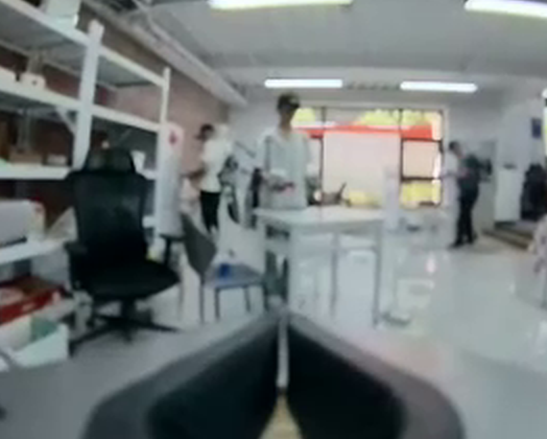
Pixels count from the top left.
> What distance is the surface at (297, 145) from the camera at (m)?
2.27 m.
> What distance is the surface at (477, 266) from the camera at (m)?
3.28 m.
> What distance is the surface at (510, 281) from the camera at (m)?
2.73 m.
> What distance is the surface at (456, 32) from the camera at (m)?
2.97 m.
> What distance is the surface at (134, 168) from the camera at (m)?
1.93 m.
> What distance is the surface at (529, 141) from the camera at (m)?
4.72 m.
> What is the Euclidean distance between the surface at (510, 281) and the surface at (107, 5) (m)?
4.70 m.
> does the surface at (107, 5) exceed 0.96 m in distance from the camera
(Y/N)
Y.
